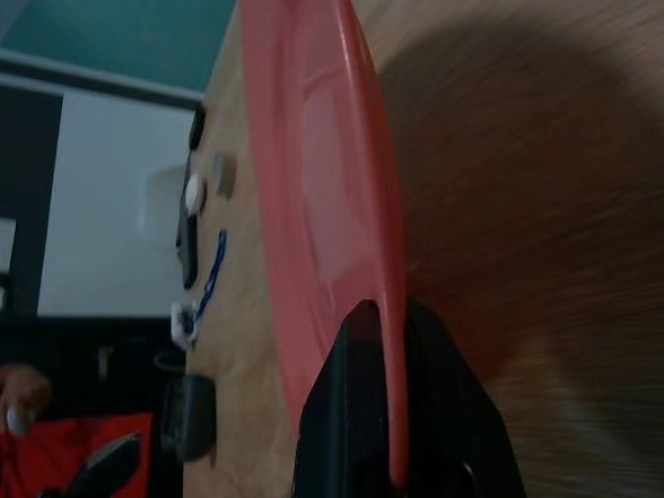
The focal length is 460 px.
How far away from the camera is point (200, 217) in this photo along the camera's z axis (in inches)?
27.89

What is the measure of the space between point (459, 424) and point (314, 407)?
2.2cm

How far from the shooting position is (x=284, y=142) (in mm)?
202

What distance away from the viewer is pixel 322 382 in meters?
0.07

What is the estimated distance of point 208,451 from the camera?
50.3cm

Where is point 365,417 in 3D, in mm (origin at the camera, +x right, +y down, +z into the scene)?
(5, 24, 66)

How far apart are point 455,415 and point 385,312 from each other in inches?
0.78

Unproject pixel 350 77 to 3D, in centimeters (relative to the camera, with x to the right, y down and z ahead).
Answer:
(0.3, -2.9, 7.6)

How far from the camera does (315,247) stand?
0.18 meters

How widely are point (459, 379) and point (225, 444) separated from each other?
0.43 m

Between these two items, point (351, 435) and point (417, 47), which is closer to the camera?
point (351, 435)

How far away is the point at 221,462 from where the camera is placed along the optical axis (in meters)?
0.45

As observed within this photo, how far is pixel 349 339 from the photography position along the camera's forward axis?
0.08 meters

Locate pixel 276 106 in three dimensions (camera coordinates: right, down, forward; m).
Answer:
(-0.025, -0.064, 0.205)

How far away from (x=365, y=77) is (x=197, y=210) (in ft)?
2.33

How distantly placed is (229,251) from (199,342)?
5.82 inches

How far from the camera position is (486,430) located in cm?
6.6

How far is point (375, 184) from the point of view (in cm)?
7.5

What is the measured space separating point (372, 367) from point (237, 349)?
38.4 cm
